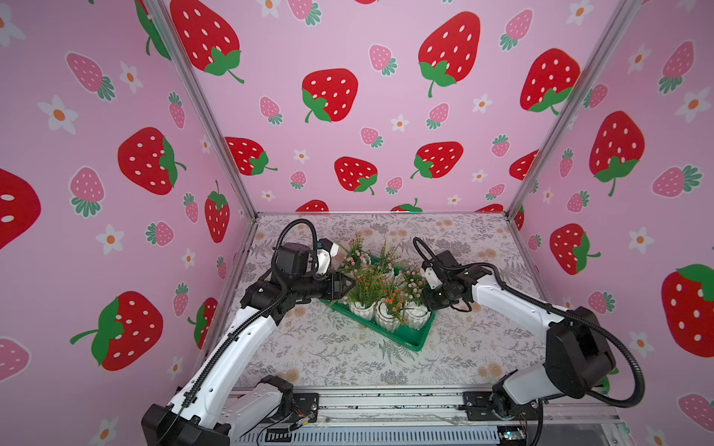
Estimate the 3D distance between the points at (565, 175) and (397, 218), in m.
0.631
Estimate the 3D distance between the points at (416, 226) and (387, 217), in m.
0.139
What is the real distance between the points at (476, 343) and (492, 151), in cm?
70.7
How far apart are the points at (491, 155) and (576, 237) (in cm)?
41.6
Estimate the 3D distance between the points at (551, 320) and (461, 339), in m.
0.451
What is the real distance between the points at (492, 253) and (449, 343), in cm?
43.4
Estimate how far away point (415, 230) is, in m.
1.185
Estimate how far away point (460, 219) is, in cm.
122.0
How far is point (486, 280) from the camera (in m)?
0.604
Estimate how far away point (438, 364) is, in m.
0.834
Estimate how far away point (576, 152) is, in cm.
89.6
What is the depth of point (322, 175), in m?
1.122
